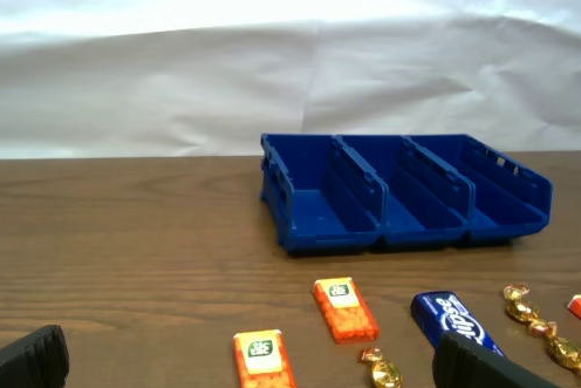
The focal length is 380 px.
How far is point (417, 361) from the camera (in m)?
0.300
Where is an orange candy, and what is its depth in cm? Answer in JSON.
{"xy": [353, 327], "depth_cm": 31.5}
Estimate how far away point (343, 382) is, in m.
0.281
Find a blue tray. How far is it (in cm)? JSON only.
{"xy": [361, 191], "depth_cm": 42.0}
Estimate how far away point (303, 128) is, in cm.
62.4
